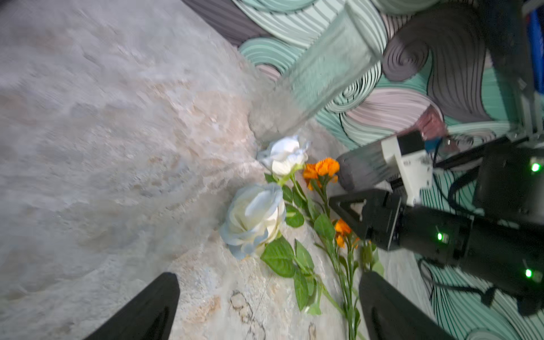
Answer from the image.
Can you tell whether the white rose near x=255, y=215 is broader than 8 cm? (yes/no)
no
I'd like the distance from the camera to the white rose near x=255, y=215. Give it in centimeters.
19.8 cm
